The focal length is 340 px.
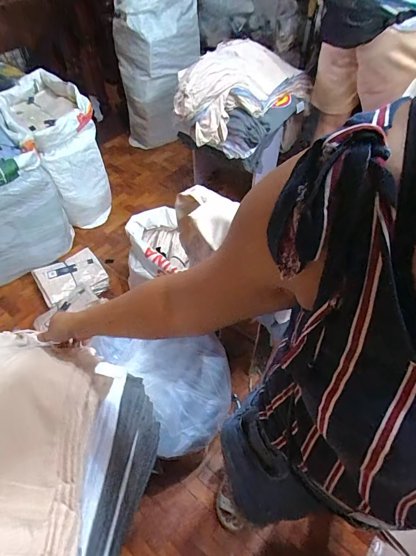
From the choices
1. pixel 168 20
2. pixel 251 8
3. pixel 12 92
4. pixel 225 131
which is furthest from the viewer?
pixel 251 8

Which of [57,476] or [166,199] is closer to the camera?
[57,476]

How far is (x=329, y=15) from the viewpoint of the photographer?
121.2 cm

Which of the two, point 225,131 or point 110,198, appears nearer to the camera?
point 225,131

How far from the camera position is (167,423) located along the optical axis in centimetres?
92.8

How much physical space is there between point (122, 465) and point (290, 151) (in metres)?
1.77

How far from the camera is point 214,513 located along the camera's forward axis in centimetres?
103.2

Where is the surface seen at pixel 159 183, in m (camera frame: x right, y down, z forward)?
(-0.268, -0.525, 1.894)

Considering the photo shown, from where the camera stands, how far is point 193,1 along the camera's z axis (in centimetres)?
179.8

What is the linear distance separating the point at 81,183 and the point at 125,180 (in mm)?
416

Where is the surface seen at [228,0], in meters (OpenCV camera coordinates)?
(0.129, -1.730, 2.128)

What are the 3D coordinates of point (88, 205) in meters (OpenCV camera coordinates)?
(-0.593, -0.357, 1.677)

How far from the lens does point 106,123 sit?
2.17 m

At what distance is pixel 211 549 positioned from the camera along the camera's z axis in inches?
39.10

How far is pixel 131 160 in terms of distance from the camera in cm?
209.2

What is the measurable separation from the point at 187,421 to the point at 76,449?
0.51 metres

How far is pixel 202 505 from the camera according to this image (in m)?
1.05

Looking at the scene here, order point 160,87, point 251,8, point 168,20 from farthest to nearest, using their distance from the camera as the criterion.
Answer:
point 251,8 > point 160,87 > point 168,20

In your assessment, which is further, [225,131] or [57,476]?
[225,131]

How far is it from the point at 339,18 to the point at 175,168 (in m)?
1.04

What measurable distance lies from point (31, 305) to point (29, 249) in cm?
24.8

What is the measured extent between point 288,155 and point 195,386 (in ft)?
4.68

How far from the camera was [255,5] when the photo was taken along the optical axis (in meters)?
2.23
